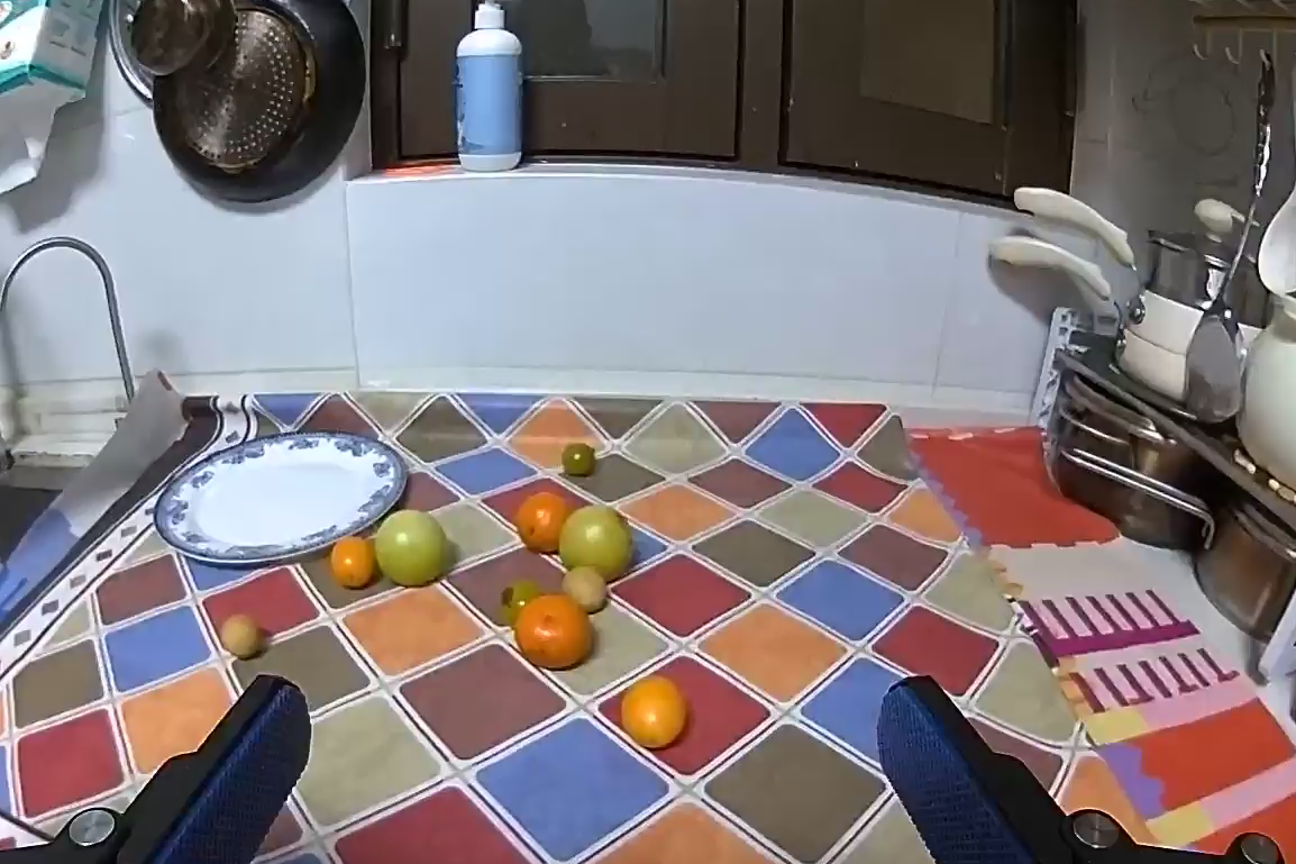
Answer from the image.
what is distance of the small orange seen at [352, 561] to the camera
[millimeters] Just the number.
428
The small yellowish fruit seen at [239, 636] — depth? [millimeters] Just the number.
361
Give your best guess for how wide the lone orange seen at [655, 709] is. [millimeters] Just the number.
34
